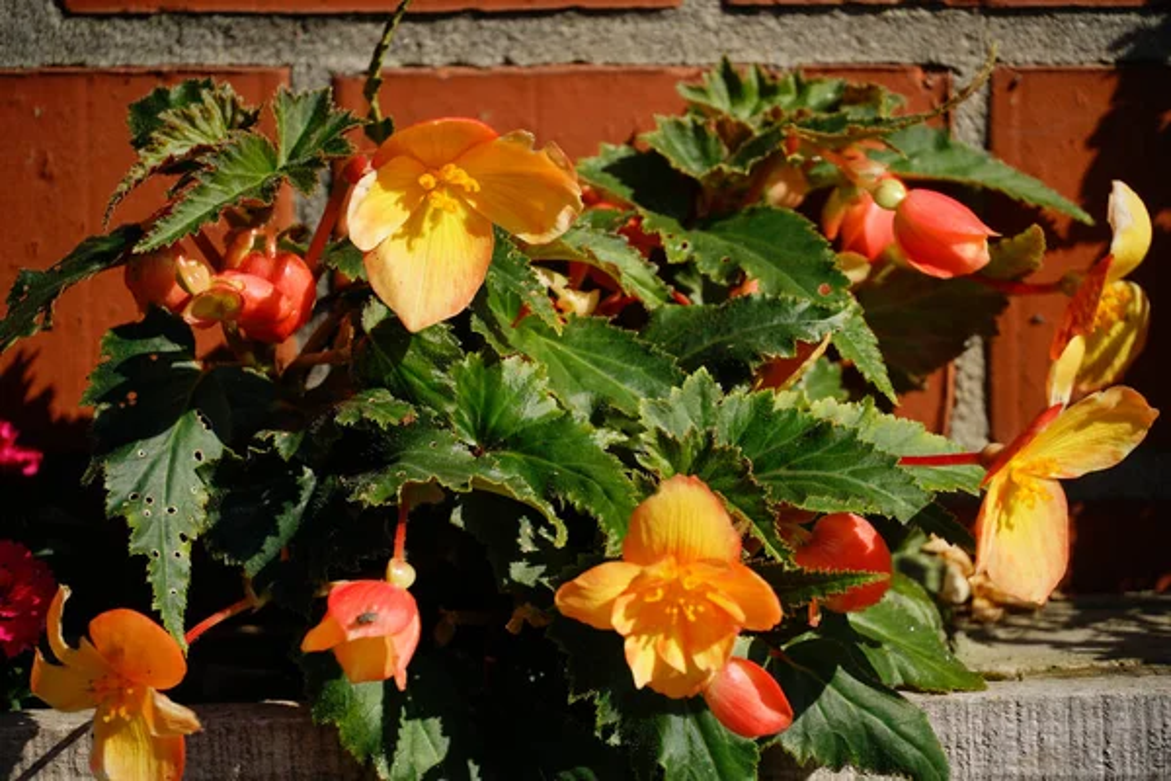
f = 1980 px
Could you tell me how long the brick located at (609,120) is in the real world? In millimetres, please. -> approx. 265 millimetres
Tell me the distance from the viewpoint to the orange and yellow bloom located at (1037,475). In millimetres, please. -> approx. 661 millimetres
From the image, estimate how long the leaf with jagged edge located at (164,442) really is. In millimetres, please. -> approx. 100 millimetres
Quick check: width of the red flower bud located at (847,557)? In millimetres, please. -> approx. 33 millimetres
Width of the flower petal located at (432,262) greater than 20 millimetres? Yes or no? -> yes
